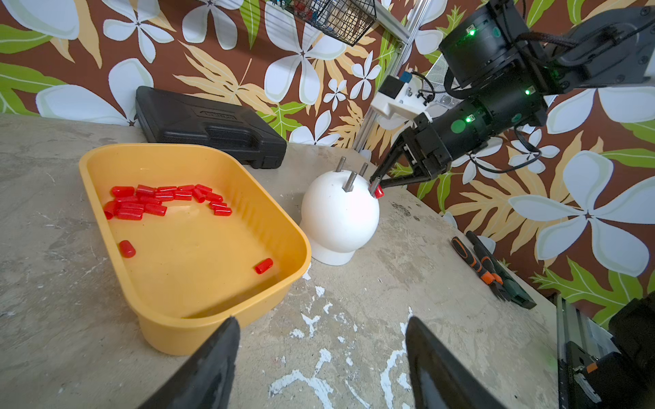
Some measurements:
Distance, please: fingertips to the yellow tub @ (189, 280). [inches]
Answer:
The fingertips are 8.0in from the yellow tub @ (189, 280).
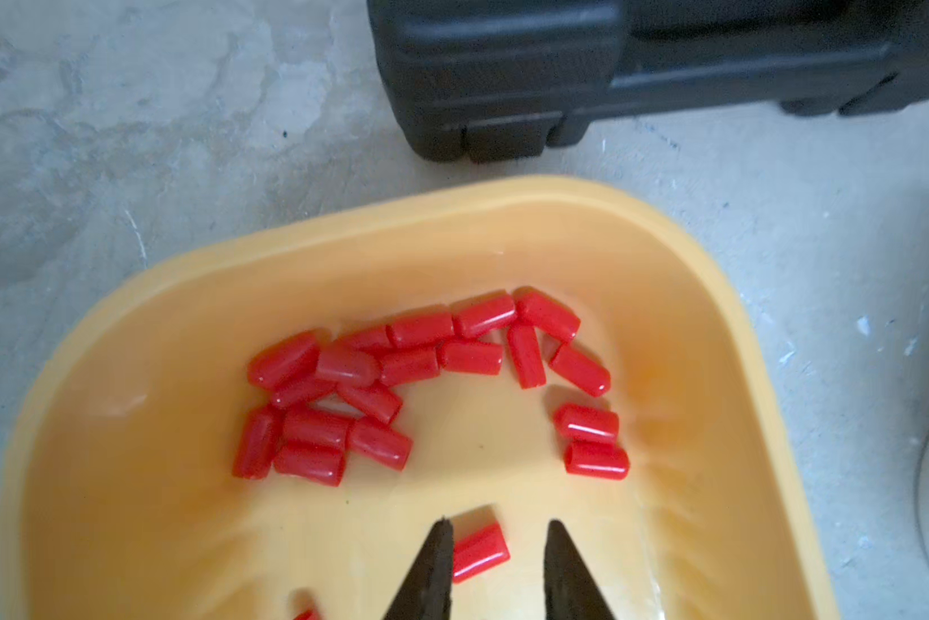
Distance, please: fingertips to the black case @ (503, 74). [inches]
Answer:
The fingertips are 4.7in from the black case @ (503, 74).
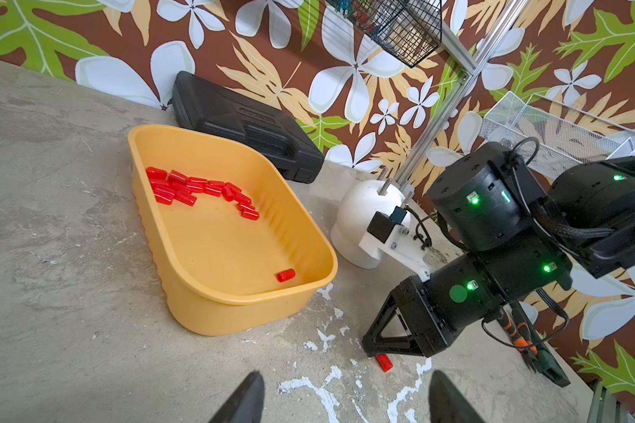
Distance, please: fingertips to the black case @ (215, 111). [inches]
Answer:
The fingertips are 17.5in from the black case @ (215, 111).
